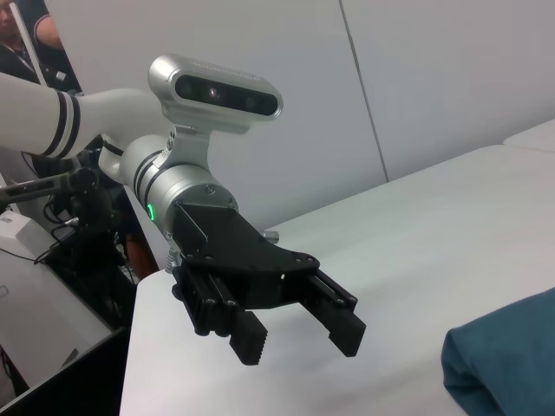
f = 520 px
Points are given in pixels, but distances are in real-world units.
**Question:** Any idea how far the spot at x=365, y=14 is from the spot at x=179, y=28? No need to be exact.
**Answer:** 28 cm

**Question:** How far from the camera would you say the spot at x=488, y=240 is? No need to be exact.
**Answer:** 53 cm

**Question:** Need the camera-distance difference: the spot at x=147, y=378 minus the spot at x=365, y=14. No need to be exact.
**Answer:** -32 cm

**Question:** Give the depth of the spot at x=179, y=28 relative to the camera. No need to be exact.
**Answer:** 76 cm

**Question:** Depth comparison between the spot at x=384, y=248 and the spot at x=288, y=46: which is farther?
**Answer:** the spot at x=288, y=46

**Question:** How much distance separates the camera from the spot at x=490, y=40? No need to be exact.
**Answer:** 85 cm

